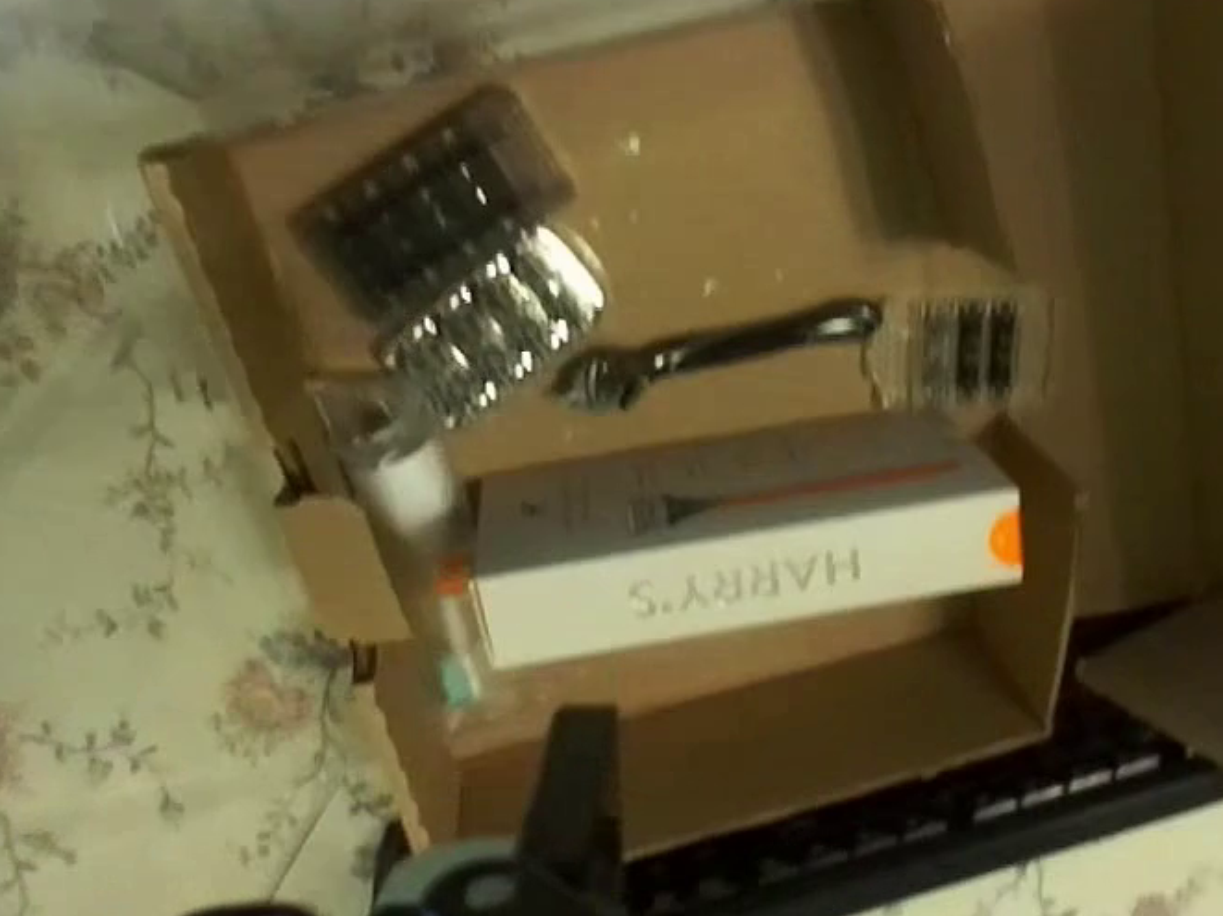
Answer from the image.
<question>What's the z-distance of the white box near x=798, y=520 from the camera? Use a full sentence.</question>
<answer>The white box near x=798, y=520 sits 460 mm from the camera.</answer>
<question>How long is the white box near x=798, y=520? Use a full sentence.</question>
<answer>The overall length of the white box near x=798, y=520 works out to 186 mm.</answer>
